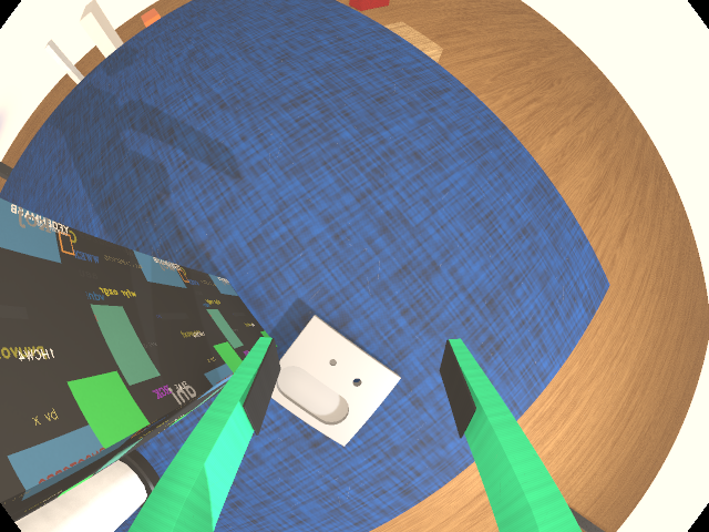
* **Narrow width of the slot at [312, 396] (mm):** 30 mm
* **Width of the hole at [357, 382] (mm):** 7 mm
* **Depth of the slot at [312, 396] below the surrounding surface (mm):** 6 mm
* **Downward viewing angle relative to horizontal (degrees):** 80°
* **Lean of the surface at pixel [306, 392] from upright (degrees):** 90°
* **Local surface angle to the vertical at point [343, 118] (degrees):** 90°
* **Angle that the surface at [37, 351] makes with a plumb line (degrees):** 0°
